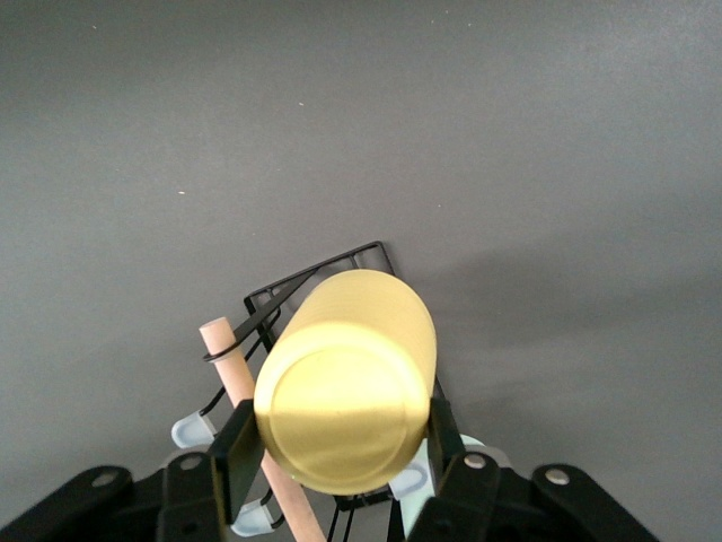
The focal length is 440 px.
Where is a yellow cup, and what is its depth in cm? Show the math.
Location: (344, 384)
Edges: (277, 339), (425, 424)
Span in the image = √((425 - 277)² + (424 - 339)²) = 171 px
Real span ≈ 5.5 cm
Distance = focal length × real span / span in the image = 440 × 5.5 / 171 = 14.2 cm
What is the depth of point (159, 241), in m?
0.392
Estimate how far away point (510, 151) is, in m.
0.339
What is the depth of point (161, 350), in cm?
41.6
